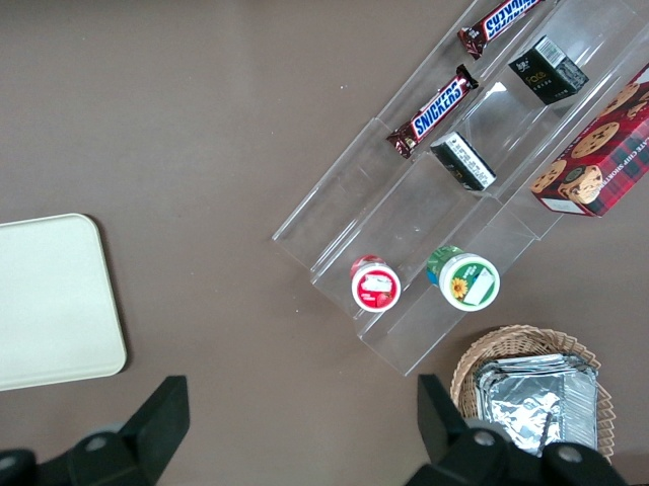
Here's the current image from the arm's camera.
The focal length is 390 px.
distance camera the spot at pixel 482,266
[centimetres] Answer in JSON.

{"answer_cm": 37.3}

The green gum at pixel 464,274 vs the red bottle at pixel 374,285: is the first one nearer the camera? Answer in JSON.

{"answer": true}

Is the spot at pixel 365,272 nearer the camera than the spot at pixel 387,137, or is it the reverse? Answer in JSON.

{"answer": "spot at pixel 365,272"}

